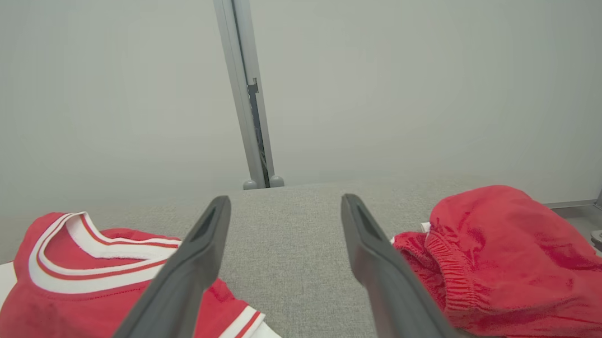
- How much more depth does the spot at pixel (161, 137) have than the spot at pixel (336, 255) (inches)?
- 16 inches
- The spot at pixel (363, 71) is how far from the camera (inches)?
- 26 inches
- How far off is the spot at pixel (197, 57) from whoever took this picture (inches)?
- 24 inches
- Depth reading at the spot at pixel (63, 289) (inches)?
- 7 inches
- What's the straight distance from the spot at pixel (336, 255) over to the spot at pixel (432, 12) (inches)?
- 23 inches
